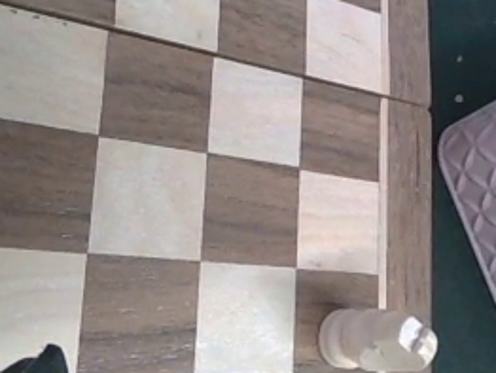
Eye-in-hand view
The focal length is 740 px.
Guess how far the board near (76, 74) is from the lens.
A: 2.3 inches
B: 7.3 inches
C: 1.3 inches
D: 4.2 inches
=> B
To grasp the pale pawn near (372, 339), what opening width is needed (inches)?
=> 0.7 inches
How far does the pale pawn near (372, 339) lie from the point of view of this shot?
A: 30.9 inches
B: 7.7 inches
C: 12.3 inches
D: 19.5 inches
=> B
